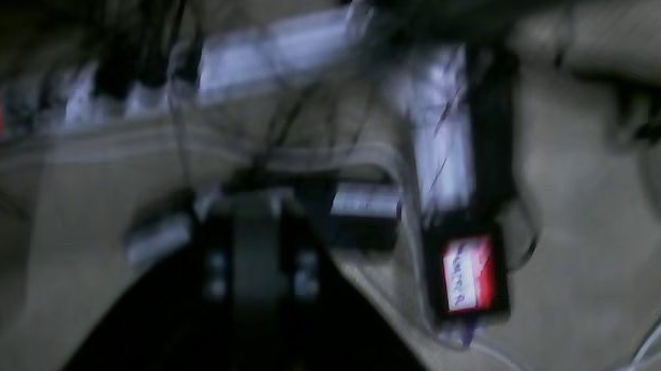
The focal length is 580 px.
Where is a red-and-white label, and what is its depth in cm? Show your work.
Pixel: (467, 260)
Opposite edges: (465, 238), (471, 310)
Size in the image = √((471 - 465)² + (310 - 238)²) = 72 px
True size ≈ 8.6 cm
Distance = focal length × true size / size in the image = 580 × 8.6 / 72 = 69.3 cm
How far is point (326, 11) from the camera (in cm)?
69.7
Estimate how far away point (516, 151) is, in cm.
69.4
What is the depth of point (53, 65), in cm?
74.1
